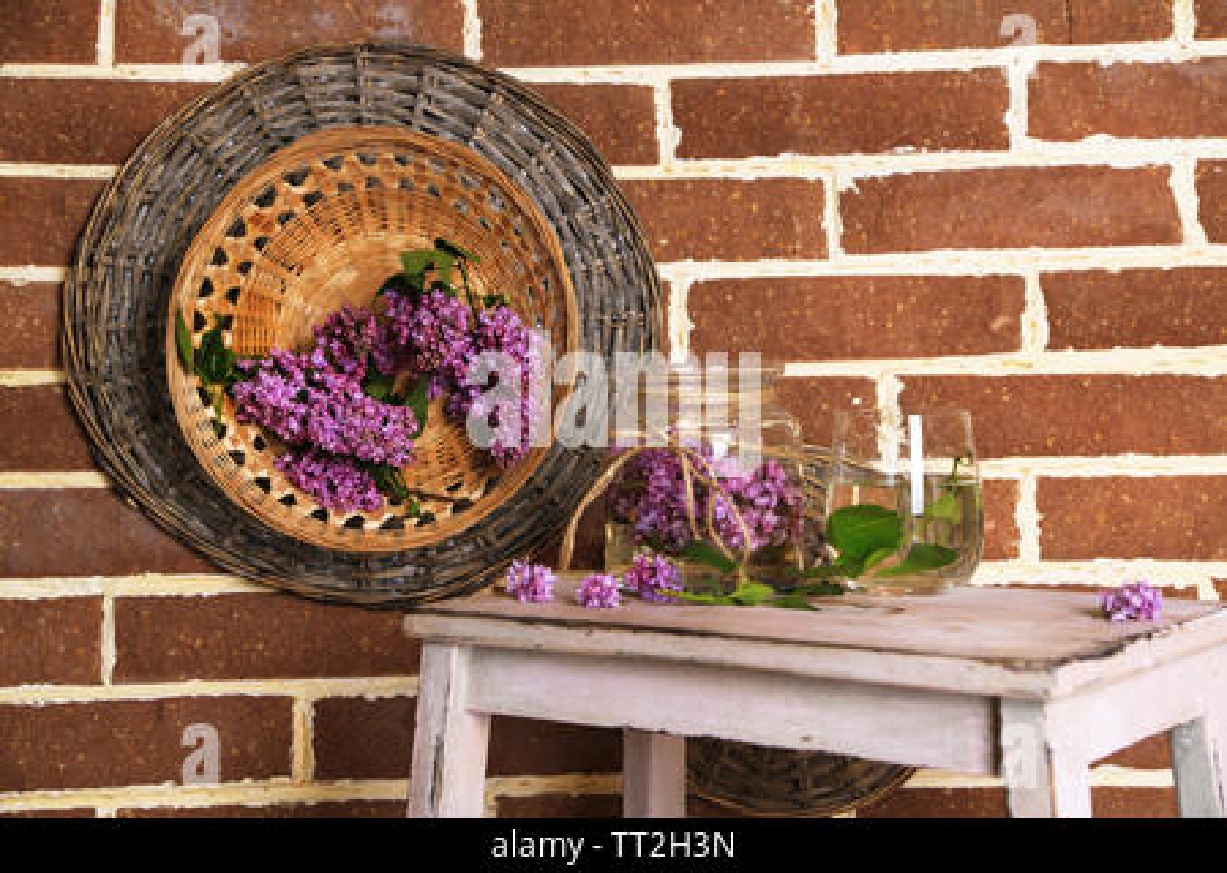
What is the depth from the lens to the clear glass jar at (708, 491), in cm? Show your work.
Edge pixels: (605, 496), (807, 496)
Physical size parallel to the image plane ~ 13.4 cm
Size in the image = 807 - 605 = 202 px
Focal length ~ 1160 px
Distance = focal length * physical size / size in the image = 1160 * 13.4 / 202 = 77.0 cm
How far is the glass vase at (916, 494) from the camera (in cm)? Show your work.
Edge pixels: (907, 413), (907, 593)
Physical size parallel to the image plane ~ 11.7 cm
Size in the image = 593 - 413 = 180 px
Distance = focal length * physical size / size in the image = 1160 * 11.7 / 180 = 75.4 cm
